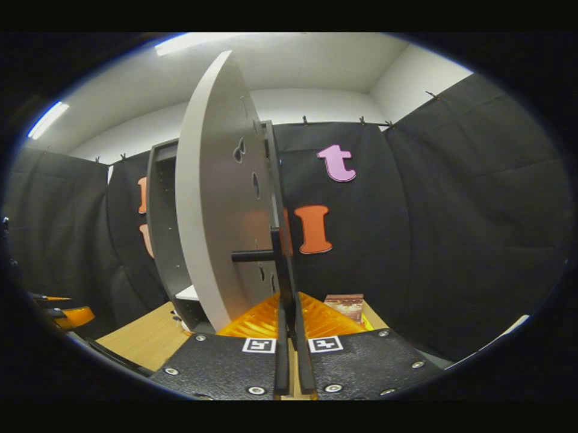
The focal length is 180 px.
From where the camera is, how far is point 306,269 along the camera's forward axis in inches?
33.39

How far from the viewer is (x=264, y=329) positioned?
8.3 centimetres

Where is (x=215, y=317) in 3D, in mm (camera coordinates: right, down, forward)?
(-48, 74, 94)

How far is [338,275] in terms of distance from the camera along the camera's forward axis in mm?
837

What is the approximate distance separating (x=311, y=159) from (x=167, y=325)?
1111 mm

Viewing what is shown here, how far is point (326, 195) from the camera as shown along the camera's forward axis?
855mm

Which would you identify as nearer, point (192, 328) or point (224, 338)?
point (224, 338)

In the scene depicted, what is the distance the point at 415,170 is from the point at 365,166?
312 mm

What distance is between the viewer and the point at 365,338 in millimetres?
61

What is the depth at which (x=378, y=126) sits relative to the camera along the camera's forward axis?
2.848 ft

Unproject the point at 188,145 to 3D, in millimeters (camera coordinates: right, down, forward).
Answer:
(-63, -54, 94)

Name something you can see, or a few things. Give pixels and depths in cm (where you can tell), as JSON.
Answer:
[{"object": "door", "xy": [217, 198]}, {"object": "small brown box", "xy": [345, 305], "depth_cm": 48.9}]

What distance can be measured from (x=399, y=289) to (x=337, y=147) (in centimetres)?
95.7

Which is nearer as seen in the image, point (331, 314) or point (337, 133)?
point (331, 314)

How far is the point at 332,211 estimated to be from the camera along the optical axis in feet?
2.785

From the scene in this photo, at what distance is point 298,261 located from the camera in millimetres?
852

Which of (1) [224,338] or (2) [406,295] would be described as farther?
(2) [406,295]

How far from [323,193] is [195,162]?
797mm
